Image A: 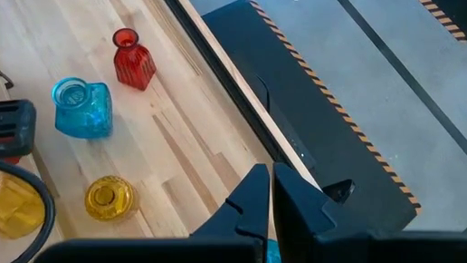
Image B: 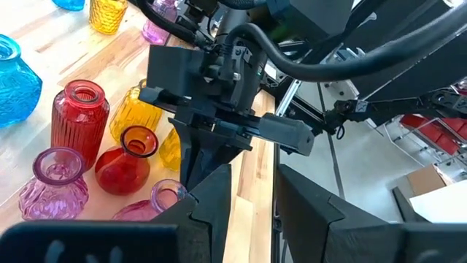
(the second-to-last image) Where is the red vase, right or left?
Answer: left
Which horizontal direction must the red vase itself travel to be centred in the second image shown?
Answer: right
